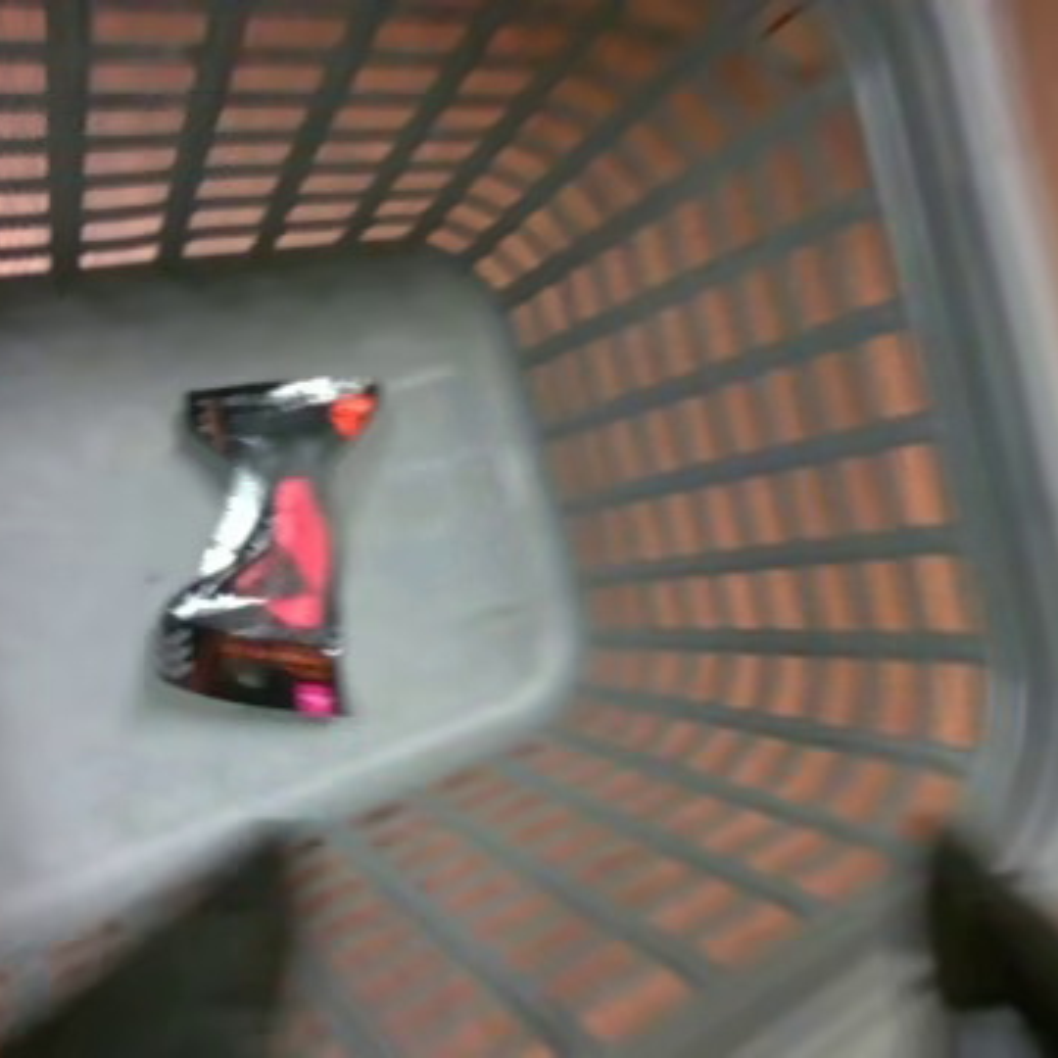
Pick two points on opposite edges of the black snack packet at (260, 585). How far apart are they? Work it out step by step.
Real span ≈ 13.2 cm
Edge pixels: (248, 703), (282, 384)
Apparent span = √((282 - 248)² + (703 - 384)²) = 321 px
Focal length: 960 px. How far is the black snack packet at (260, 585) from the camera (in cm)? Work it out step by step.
Depth = focal length × real span / apparent span = 960 × 13.2 / 321 = 39.5 cm
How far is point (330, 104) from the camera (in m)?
0.31
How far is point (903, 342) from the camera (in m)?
0.32
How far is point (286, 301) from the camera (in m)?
0.41
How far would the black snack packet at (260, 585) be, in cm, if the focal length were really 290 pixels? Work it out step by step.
Depth = focal length × real span / apparent span = 290 × 13.2 / 321 = 11.9 cm
